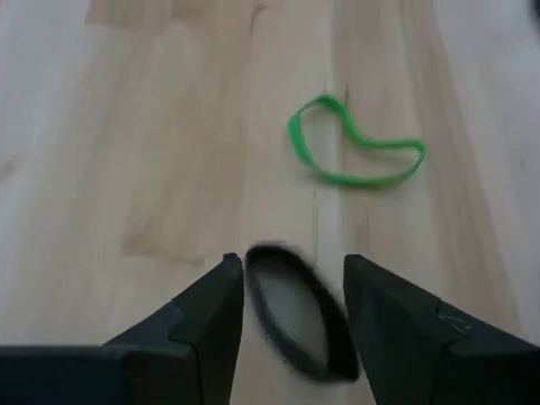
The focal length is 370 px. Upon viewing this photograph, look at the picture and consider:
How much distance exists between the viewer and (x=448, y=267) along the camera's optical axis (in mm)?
157

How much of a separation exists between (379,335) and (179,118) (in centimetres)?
13.1

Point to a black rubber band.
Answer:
(291,309)

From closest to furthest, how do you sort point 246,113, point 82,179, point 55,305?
point 55,305 < point 82,179 < point 246,113

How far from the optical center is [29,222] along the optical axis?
5.52 inches

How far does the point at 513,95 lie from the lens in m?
0.207

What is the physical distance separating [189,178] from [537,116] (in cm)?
19.1

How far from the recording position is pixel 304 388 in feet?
0.424

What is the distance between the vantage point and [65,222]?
14.2 cm

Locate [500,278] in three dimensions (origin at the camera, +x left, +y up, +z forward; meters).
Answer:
(-0.099, -0.033, 0.158)

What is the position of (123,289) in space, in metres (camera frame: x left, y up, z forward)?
(0.055, -0.033, 0.135)

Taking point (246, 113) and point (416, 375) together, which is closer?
point (416, 375)

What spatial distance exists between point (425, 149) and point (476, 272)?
0.063m

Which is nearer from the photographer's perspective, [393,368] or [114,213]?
[393,368]

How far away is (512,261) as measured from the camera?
0.162m

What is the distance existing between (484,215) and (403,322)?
0.412ft

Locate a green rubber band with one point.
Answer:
(356,143)

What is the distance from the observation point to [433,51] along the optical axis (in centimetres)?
21.3

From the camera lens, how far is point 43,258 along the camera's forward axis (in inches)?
5.32
